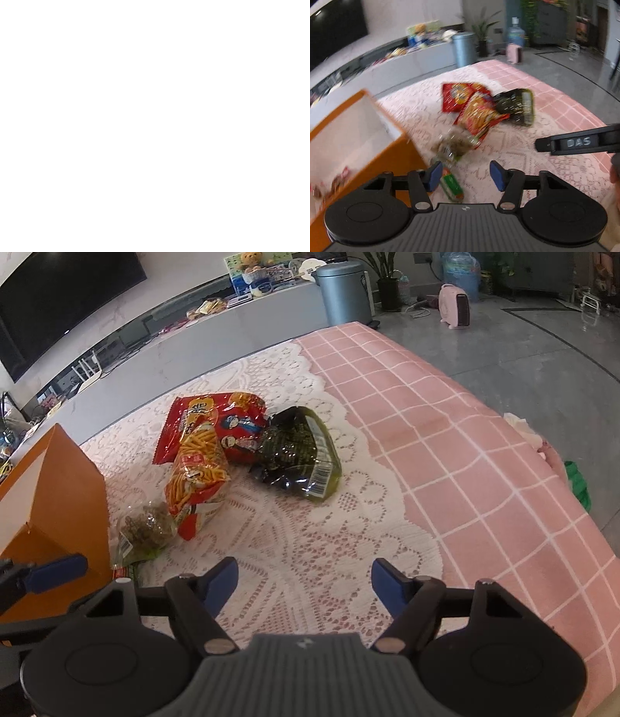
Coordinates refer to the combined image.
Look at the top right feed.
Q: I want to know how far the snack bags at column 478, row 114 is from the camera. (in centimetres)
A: I'd estimate 22.7 cm.
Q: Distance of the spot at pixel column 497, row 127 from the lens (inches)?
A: Around 10.7 in.
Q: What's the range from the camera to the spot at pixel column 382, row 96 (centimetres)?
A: Depth: 131.1 cm.
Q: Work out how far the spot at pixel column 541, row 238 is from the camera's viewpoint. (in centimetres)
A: Around 4.1 cm.
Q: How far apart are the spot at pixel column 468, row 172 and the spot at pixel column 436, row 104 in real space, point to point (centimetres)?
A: Around 19.9 cm.
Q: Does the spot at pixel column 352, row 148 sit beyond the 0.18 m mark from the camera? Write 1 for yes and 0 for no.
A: 1
